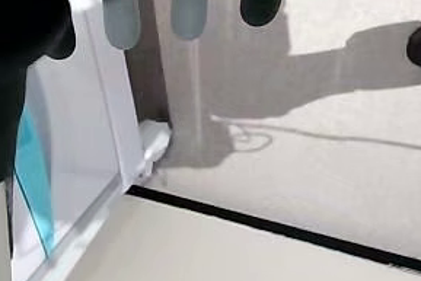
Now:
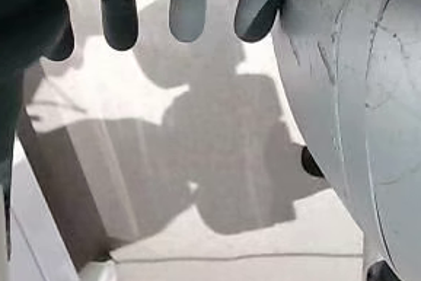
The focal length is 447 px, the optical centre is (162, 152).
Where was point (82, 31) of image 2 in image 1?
out of view
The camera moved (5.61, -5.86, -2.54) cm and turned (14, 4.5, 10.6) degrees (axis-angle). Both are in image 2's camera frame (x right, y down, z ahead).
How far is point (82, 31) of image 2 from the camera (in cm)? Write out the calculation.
Same point in image 1: out of view, so can't triangulate
Estimated depth ≈ 73.7 cm
